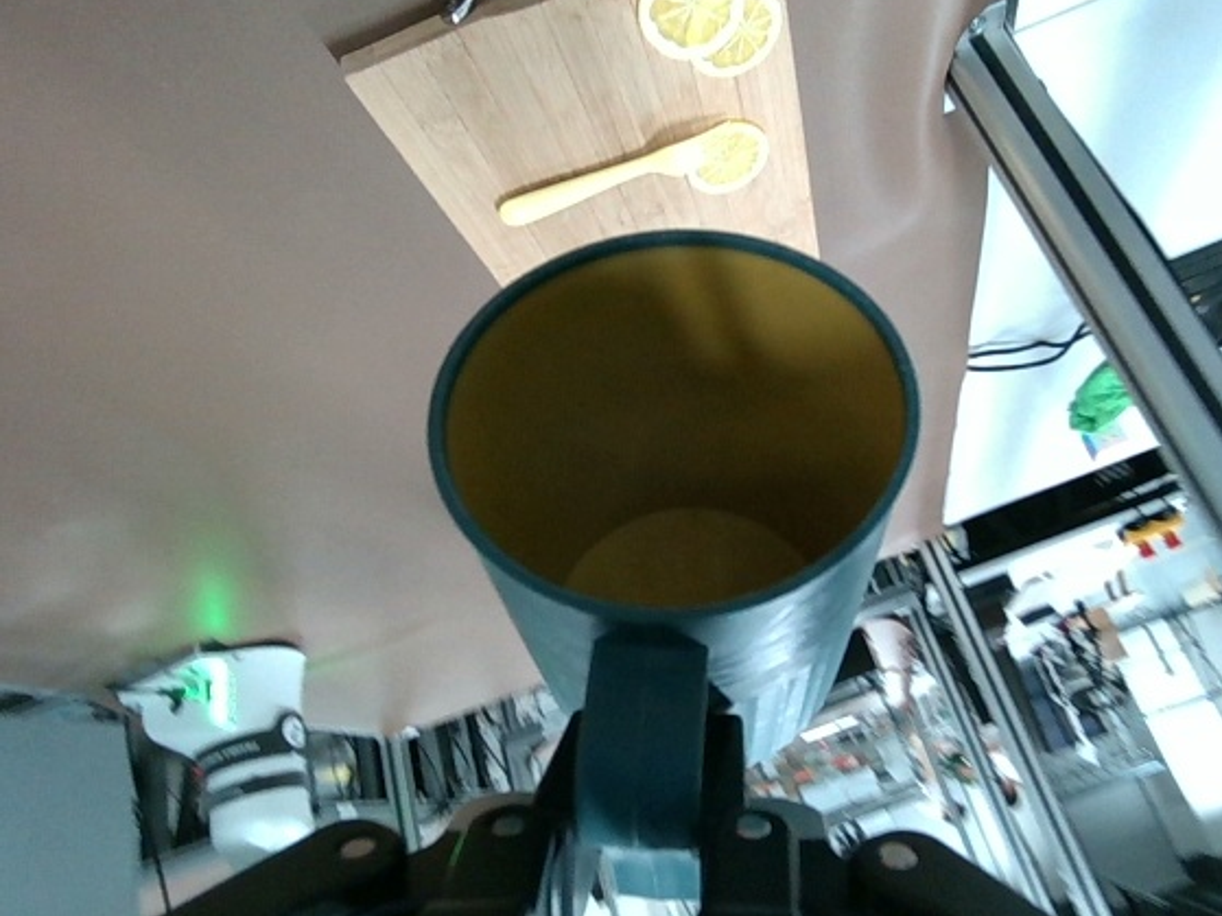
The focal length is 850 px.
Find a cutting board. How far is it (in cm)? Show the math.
Location: (532, 95)
Opposite edges: (393, 141), (797, 89)
Apparent span = sqrt((797 - 393)^2 + (141 - 89)^2) = 407 px
Real span ≈ 25.0 cm
Distance from the camera = focal length * real span / apparent span = 850 * 25.0 / 407 = 52.2 cm
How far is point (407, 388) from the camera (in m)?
0.712
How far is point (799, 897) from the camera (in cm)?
10.0
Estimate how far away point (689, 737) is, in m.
0.116
